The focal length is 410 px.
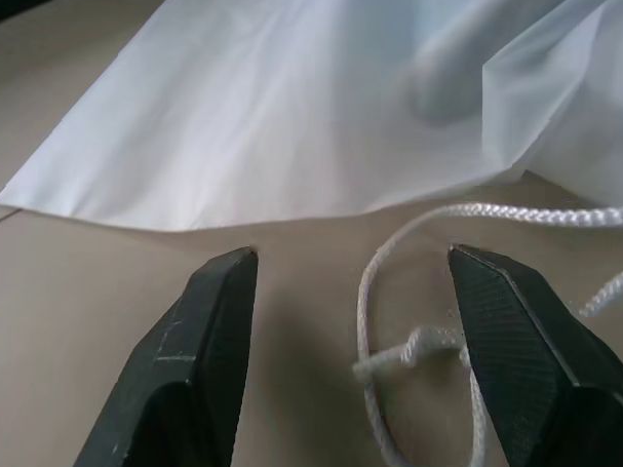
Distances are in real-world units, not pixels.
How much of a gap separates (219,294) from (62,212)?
0.090 m

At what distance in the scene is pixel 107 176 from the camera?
13.8cm

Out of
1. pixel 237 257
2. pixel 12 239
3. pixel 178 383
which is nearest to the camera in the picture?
pixel 178 383

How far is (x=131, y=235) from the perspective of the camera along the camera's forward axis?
127 mm

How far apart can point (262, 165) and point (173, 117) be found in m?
0.051

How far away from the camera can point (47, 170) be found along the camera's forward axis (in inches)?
5.55

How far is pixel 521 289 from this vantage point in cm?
7.0

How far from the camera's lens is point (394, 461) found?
8.9 centimetres

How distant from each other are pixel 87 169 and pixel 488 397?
0.141 m

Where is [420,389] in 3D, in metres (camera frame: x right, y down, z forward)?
(0.027, 0.039, 0.098)

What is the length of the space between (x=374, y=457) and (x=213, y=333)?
52mm

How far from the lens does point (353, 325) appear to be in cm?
10.8

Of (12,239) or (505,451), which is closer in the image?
(505,451)

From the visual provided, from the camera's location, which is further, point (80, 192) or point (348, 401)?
point (80, 192)

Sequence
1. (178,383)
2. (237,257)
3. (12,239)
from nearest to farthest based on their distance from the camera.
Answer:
(178,383), (237,257), (12,239)

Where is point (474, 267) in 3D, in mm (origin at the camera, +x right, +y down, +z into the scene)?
(36, 8, 88)

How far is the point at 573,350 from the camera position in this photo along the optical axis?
0.197ft

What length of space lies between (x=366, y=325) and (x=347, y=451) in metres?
0.031

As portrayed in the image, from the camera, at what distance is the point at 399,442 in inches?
3.61

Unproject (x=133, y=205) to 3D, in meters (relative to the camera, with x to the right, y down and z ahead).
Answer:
(-0.059, -0.009, 0.133)

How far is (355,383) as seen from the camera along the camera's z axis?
0.099m

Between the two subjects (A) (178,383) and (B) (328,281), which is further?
(B) (328,281)
